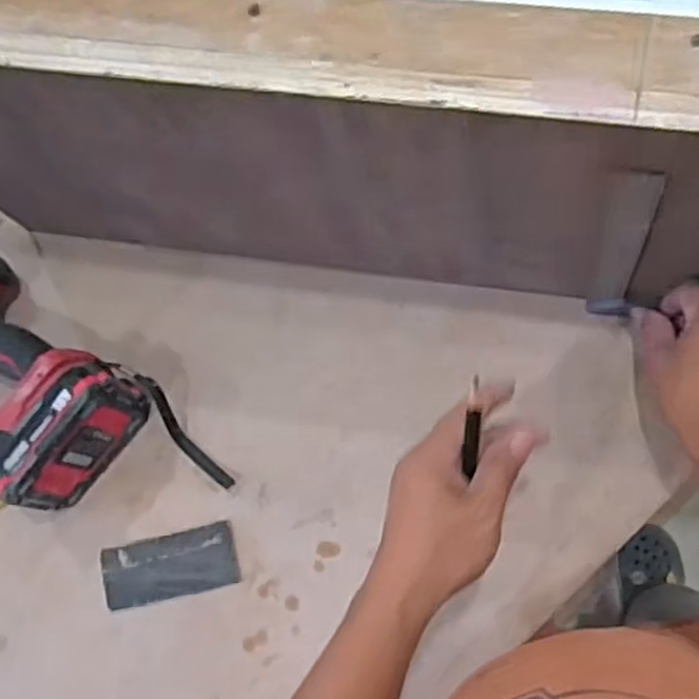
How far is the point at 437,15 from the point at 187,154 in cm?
17.8

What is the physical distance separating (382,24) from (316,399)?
0.287 metres

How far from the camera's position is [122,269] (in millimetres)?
683

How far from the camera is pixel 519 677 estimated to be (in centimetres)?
38.1

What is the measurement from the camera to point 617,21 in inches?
15.74

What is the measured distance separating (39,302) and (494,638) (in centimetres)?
48.2

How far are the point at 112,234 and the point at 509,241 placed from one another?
33.7 cm

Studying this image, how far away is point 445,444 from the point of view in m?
0.427

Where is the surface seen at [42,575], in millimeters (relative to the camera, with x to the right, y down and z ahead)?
(-251, 192, 630)

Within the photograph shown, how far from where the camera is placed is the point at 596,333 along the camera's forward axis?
0.597m

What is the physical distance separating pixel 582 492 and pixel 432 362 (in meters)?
0.157

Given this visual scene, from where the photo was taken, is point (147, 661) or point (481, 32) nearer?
point (481, 32)

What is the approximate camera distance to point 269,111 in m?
0.440

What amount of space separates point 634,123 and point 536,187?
77 millimetres

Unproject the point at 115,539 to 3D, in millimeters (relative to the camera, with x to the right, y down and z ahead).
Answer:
(-190, 162, 627)

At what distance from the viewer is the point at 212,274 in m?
0.664

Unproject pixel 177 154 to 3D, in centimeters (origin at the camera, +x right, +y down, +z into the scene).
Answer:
(-10.2, -11.3, 51.2)

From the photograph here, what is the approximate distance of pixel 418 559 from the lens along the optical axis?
15.47 inches

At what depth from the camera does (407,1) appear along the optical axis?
0.426 metres
